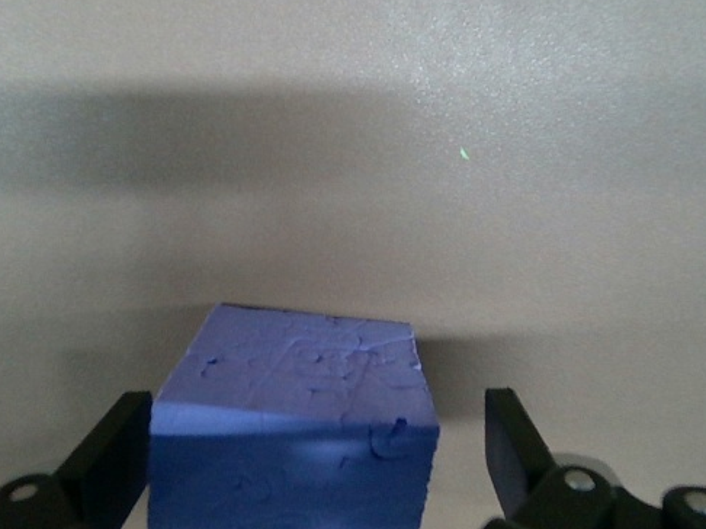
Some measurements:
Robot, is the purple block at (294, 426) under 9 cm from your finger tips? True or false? true
